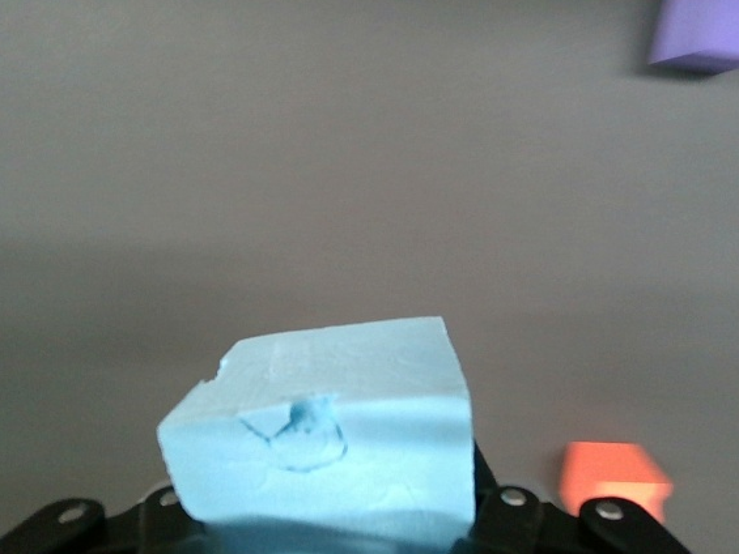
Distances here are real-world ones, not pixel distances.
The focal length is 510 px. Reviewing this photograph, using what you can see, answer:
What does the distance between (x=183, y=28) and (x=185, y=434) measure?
15.42 inches

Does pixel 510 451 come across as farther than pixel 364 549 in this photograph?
Yes

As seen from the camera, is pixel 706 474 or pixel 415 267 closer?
pixel 415 267

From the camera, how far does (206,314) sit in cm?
46.2

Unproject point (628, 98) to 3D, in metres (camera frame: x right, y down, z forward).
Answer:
(0.215, -0.148, 0.413)

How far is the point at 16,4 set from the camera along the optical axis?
15.45 inches

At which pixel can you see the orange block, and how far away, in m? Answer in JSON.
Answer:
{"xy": [614, 476], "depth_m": 0.456}

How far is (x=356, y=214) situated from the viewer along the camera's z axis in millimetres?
438

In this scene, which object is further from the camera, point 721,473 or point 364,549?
point 721,473

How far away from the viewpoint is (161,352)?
47.1 cm

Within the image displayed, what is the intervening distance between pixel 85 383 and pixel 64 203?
0.171m

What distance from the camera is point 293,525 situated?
0.104 metres

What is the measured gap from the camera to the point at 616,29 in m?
0.399

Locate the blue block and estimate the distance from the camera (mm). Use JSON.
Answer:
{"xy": [323, 438], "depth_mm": 99}

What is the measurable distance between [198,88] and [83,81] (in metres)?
0.092

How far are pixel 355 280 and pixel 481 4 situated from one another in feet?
0.811

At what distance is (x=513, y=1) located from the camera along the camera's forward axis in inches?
15.48

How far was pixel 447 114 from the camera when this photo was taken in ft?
1.364

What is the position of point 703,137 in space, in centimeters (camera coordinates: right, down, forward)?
(28.4, -11.8, 42.2)
